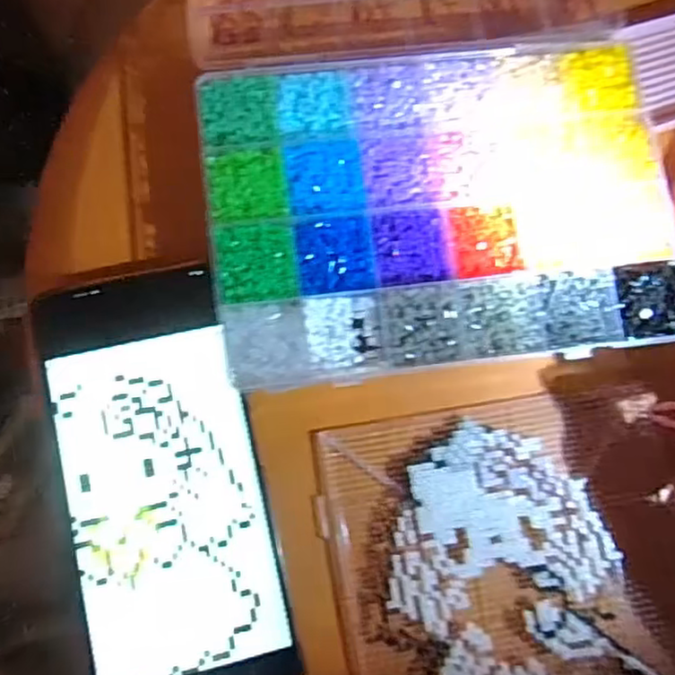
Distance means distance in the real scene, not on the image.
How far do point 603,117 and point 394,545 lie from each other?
19.8 centimetres

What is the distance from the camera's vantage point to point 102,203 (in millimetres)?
269

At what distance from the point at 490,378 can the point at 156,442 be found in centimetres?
14.4

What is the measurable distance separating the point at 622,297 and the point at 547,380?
0.154ft

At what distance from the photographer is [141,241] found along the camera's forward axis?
0.268m

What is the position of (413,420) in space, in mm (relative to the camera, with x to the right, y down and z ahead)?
(32, 35, 280)

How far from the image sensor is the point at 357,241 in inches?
10.24

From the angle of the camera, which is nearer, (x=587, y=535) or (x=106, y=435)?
(x=106, y=435)

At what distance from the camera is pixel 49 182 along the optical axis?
0.885 ft

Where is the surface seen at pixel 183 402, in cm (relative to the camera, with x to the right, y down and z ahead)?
(-6.1, 2.6, 25.4)

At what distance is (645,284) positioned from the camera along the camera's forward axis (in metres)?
0.270

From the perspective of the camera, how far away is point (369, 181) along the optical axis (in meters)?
0.263

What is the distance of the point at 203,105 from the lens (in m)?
0.257

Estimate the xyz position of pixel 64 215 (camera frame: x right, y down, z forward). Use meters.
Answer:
(-0.117, -0.052, 0.267)

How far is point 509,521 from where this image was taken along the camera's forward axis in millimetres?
272

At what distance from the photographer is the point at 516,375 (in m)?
0.289

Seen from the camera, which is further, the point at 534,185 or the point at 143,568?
the point at 534,185

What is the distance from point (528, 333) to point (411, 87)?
0.371 feet

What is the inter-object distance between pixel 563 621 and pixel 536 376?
9.6cm
